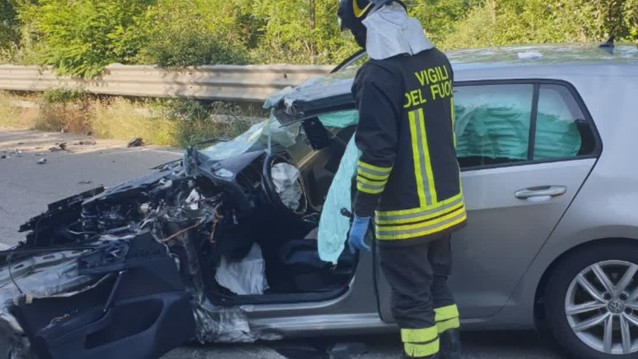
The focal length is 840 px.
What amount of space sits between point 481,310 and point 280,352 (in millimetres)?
1119

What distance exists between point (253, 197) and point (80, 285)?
1.00 meters

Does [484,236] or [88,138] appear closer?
[484,236]

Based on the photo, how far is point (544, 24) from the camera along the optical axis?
12.9 m

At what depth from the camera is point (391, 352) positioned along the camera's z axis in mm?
4295

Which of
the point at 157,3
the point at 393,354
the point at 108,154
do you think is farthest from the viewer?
the point at 157,3

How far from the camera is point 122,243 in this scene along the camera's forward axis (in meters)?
4.05

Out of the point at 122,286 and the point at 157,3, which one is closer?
the point at 122,286

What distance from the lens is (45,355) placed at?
11.9 ft

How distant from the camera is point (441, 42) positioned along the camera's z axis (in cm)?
1611

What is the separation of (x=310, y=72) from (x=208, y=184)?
246 inches

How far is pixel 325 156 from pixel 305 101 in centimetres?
61

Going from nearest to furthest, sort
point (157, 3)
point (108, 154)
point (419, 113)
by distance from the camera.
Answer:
point (419, 113) < point (108, 154) < point (157, 3)

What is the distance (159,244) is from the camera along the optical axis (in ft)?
13.4

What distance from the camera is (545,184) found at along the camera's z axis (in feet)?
12.2

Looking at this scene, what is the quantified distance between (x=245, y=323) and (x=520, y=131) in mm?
1695

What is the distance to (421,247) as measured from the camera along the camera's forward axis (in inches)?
136

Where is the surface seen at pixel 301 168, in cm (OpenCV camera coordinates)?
(-9, -6, 464)

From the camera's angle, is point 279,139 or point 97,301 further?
point 279,139

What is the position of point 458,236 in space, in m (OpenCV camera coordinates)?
(0.64, 0.26, 3.86)

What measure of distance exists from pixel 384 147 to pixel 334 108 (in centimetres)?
87

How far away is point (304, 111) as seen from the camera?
4.13 meters

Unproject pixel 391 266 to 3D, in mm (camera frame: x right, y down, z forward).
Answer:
(305, 363, 3517)
